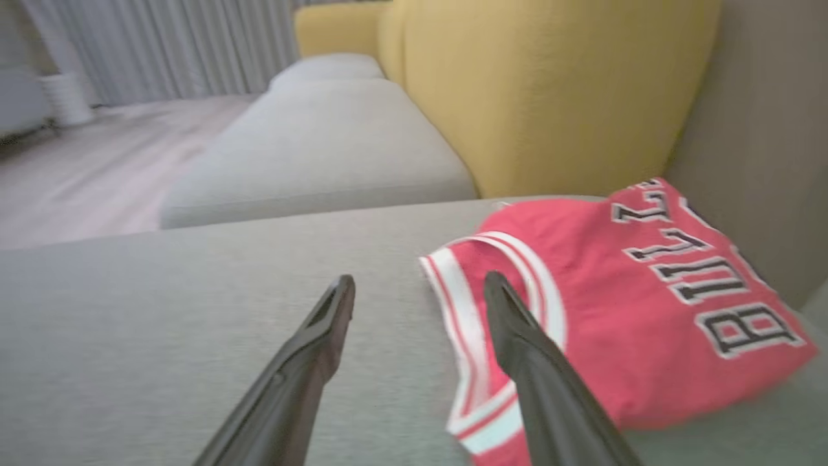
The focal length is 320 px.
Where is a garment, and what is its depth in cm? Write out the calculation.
Pixel: (634, 311)
Edges: (577, 199), (643, 427)
Apparent size = sqrt((643 - 577)^2 + (427 - 199)^2) = 237 px
Real size: about 13.6 cm
Distance from the camera = focal length * real size / apparent size = 320 * 13.6 / 237 = 18.4 cm
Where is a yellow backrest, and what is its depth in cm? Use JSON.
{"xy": [550, 98], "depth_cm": 45.0}
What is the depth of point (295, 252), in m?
0.31
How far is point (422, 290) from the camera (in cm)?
25.7
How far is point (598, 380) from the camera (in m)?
0.16
